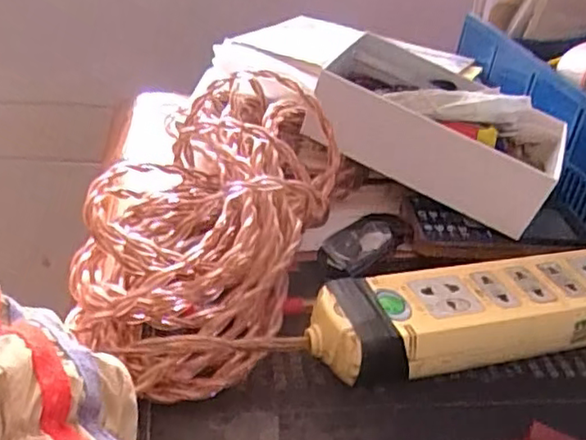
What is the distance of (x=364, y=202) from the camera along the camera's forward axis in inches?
18.46

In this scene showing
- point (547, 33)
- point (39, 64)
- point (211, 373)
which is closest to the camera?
point (211, 373)

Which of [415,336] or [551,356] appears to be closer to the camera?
[415,336]

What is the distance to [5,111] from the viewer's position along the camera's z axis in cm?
97.3

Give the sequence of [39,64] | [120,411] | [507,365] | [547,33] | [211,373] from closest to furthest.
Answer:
1. [120,411]
2. [211,373]
3. [507,365]
4. [547,33]
5. [39,64]

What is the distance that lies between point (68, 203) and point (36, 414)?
0.854 metres

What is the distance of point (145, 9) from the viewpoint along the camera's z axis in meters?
0.934

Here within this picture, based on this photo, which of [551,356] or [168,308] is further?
[551,356]

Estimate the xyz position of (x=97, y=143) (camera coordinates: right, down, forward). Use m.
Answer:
(-0.306, -0.120, 0.999)

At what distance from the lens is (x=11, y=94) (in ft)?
3.175

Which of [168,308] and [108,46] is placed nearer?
[168,308]

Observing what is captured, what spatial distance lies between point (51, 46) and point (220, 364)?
784mm

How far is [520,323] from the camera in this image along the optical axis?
1.131ft

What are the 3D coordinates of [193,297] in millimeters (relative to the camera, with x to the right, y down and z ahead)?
(-51, 40, 328)

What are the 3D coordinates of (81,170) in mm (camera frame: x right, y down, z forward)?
(-335, -79, 1009)

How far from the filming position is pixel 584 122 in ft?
1.508

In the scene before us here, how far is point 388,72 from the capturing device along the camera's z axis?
18.74 inches

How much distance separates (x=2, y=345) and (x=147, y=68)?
0.800 m

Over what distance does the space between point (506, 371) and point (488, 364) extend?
0.035 ft

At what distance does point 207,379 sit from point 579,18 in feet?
1.630

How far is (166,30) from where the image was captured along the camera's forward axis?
96.4 centimetres

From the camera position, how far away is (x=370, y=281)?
35.2 cm

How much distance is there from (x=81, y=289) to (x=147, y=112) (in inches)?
15.16
